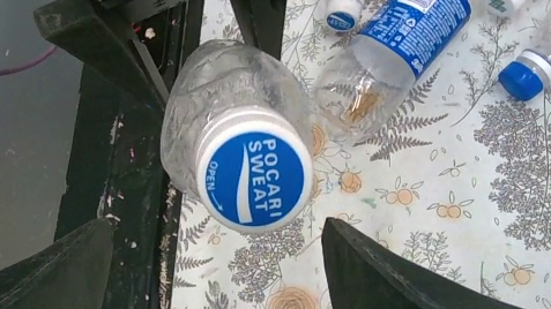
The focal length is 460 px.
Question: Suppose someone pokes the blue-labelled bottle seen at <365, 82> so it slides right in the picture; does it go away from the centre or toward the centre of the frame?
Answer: away from the centre

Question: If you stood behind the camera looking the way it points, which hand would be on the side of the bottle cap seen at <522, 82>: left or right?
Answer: right

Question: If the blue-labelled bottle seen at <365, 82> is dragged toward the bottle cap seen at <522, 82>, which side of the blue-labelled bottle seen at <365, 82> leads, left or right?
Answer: right

